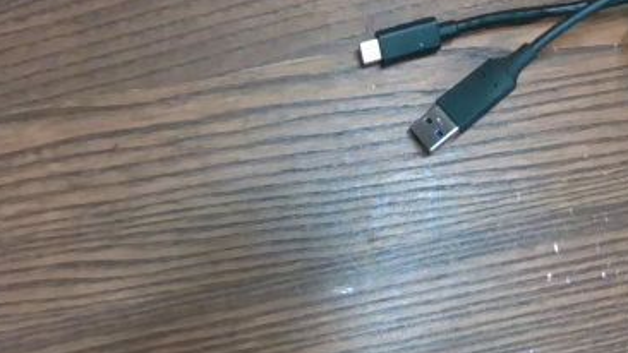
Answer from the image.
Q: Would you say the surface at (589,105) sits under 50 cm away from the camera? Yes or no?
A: yes
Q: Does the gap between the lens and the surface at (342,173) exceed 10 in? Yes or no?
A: no
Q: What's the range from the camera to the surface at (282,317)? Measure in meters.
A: Depth: 0.187 m.
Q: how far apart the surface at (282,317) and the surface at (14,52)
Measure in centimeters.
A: I get 13.1 cm.
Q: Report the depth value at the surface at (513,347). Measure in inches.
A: The camera is 7.3 in from the surface at (513,347).
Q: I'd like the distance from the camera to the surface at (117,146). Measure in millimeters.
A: Roughly 197 mm.
